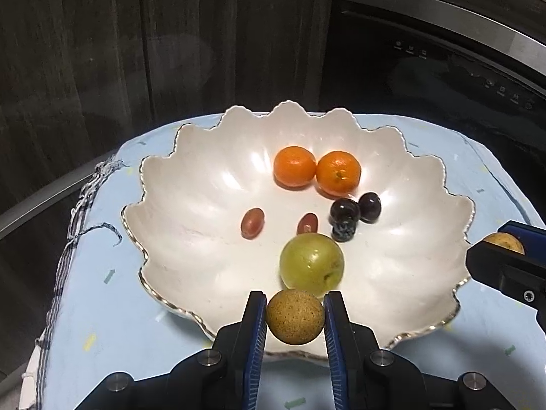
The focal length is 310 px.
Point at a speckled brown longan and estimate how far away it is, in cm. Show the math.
Location: (296, 316)
Edges: (295, 289), (295, 345)
Size in pixels = 345 - 289 = 56 px
True size ≈ 2.1 cm
Depth = focal length * true size / size in pixels = 310 * 2.1 / 56 = 11.6 cm
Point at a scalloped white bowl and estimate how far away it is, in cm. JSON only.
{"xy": [209, 182], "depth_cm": 29.5}
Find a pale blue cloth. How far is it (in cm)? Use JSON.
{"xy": [489, 162], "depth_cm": 40.3}
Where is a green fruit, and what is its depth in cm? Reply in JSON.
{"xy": [312, 261], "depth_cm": 20.8}
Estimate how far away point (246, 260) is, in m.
0.256
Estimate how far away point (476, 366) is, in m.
0.200
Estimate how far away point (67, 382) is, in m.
0.158
